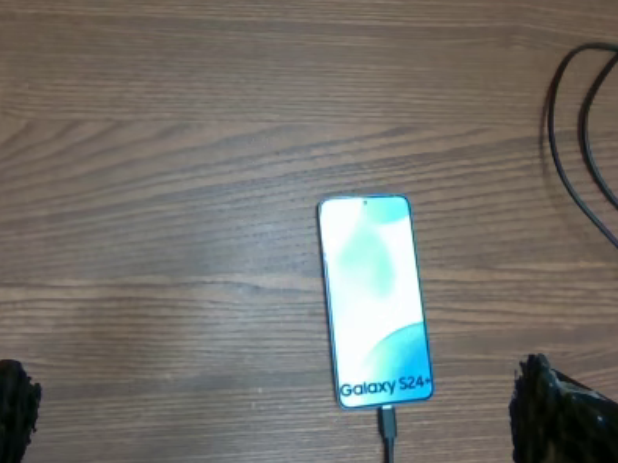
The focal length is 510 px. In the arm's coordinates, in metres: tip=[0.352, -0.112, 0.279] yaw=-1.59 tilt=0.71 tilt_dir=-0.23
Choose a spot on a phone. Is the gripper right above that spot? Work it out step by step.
Phone: at (381, 363)
Going straight down, the gripper lands at: (205, 344)
Error right in the image ≈ 0.130 m
Error up in the image ≈ -0.014 m
Image right, in the arm's axes = (cos(yaw), sin(yaw)) = (cos(-1.59), sin(-1.59)) = (-0.019, -1.000)
Image up, in the arm's axes = (-sin(yaw), cos(yaw)) = (1.000, -0.019)
Move = error right * image right + error up * image up = 0.130 * (-0.019, -1.000) + (-0.014) * (1.000, -0.019) = (-0.016, -0.130) m
New position = tip + move = (0.352, -0.112) + (-0.016, -0.130) = (0.336, -0.242) m
Distance to move = sqrt((-0.016)^2 + (-0.130)^2) = 0.131 m
Lined up (within 0.02 m)? 0.131 >= 0.02, so no
